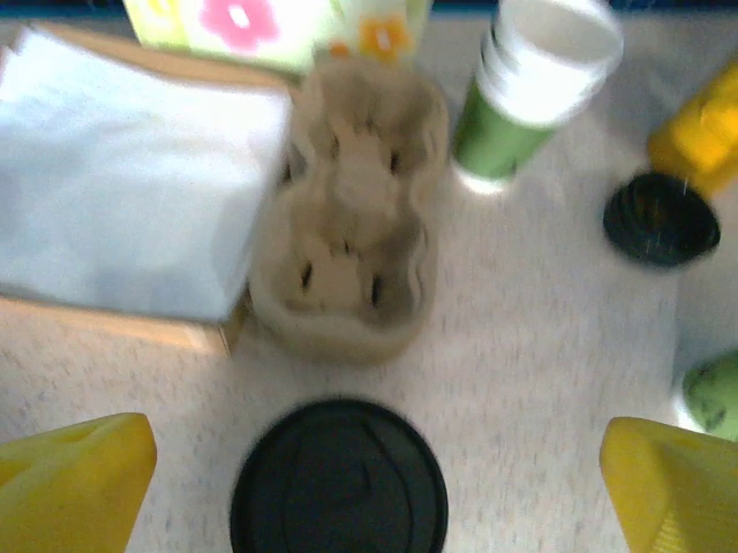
### In this picture, how far from the camera is the two-hole cup carrier @ (346, 236) (mm)? No need to be exact.
298

### How much jaw opening does the loose black lid @ (661, 219) require (mm)? No need to be exact.
85

### I need the width of the two-hole cup carrier @ (346, 236). [mm] No need to be exact.
101

### In this picture, how far from the camera is the loose black lid @ (661, 219) (mm)? No need to be exact.
393

